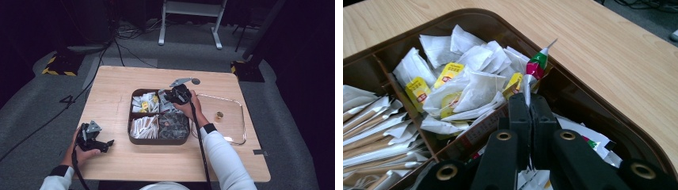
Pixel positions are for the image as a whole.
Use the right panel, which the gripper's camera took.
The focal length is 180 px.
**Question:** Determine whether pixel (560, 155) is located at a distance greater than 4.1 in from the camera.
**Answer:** no

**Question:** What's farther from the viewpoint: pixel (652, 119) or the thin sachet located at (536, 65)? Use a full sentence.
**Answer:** Between pixel (652, 119) and the thin sachet located at (536, 65), the object deeper in the scene is pixel (652, 119).

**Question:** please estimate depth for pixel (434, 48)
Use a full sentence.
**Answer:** The camera is separated from pixel (434, 48) by 7.4 in.

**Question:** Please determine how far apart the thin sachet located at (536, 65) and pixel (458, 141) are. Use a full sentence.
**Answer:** The real-world distance between the thin sachet located at (536, 65) and pixel (458, 141) is approximately 3.3 in.

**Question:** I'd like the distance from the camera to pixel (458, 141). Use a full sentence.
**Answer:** The estimated depth of pixel (458, 141) from the camera is 5.4 in.

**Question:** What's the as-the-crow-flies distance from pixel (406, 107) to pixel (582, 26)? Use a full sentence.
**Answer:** Pixel (582, 26) lies at a distance from pixel (406, 107) of about 10.7 in.

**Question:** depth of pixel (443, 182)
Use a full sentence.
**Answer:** From the viewpoint of this photo, pixel (443, 182) is 2.0 in away.

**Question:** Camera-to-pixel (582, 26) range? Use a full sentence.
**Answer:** Seen from the camera, pixel (582, 26) lies at a depth of 11.1 in.

